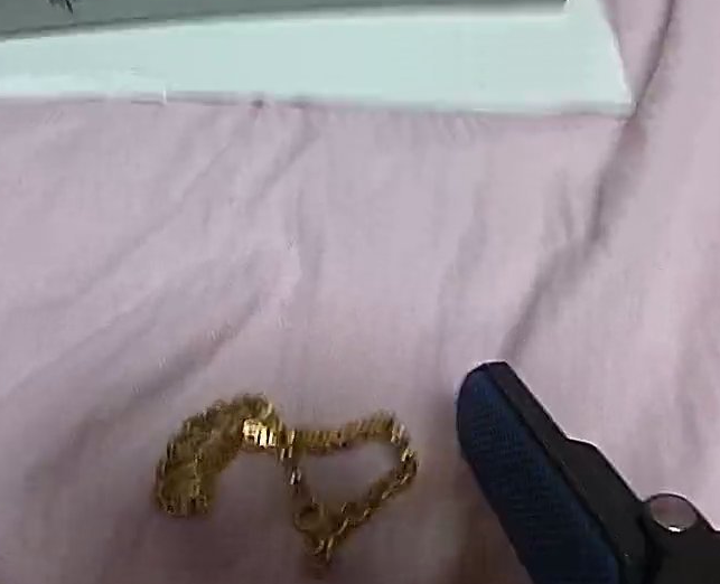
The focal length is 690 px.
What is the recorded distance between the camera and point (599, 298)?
0.469 feet

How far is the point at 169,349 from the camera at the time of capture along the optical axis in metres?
0.14

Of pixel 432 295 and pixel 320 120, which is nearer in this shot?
pixel 432 295

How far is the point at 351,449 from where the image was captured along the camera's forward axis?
0.13 meters

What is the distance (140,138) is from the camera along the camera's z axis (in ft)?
0.57

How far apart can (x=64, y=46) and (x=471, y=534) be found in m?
0.18

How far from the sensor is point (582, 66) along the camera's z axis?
0.19 metres

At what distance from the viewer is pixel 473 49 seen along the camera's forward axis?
0.19m

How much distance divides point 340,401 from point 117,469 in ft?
0.15

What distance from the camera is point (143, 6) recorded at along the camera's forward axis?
0.19m

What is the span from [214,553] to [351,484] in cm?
2.7

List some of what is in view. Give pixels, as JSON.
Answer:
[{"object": "gold chain", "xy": [296, 463]}]

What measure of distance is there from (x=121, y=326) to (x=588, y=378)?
98 mm

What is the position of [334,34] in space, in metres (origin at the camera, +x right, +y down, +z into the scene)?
(-0.006, -0.076, 0.196)

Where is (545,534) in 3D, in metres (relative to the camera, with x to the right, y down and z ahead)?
(0.027, 0.034, 0.090)

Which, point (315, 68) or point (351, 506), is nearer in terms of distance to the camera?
point (351, 506)

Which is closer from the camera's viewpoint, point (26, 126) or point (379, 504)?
point (379, 504)

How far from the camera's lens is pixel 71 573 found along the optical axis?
0.369 feet
